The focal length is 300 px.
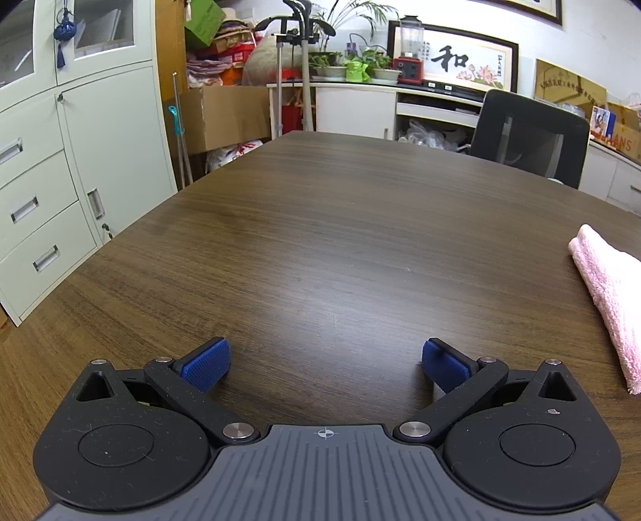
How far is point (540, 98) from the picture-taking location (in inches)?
52.17

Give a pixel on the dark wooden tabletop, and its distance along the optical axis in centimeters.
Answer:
(321, 241), 24.2 centimeters

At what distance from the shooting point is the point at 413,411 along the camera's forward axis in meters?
0.129

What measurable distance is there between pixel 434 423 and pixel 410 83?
5.832 feet

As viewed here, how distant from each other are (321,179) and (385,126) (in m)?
1.222

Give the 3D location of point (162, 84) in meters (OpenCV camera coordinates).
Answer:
(-0.893, -1.003, 1.188)

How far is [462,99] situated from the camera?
1149mm

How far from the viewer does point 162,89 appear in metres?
1.207

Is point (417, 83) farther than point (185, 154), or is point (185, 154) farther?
point (417, 83)

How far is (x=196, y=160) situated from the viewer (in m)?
1.410

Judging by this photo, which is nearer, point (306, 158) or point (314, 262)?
point (314, 262)

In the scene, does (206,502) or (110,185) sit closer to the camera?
(206,502)

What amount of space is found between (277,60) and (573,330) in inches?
56.80

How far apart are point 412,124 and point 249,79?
1.038 m

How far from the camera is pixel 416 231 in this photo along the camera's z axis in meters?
0.257

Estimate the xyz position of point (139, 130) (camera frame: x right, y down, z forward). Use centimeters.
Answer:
(-67.7, -50.5, 82.8)

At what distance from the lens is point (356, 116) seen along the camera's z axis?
137.8cm

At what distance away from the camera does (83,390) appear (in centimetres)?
6.5

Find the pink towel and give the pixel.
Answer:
(609,297)
